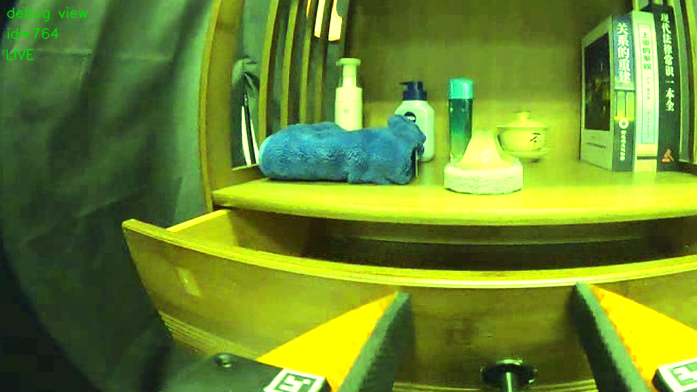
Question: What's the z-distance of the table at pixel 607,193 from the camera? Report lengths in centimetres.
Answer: That's 25.5 centimeters.

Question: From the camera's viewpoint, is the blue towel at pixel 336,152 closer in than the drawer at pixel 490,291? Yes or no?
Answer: No.

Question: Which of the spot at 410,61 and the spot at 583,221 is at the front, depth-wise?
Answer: Looks like the spot at 583,221.

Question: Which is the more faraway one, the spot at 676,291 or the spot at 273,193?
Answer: The spot at 273,193 is deeper.

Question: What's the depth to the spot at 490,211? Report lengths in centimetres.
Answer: Roughly 25.2 centimeters.

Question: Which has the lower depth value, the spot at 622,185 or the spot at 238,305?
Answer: The spot at 238,305, I think.

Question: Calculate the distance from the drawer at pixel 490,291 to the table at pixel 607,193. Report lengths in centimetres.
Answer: Around 20.3 centimeters, point to point.

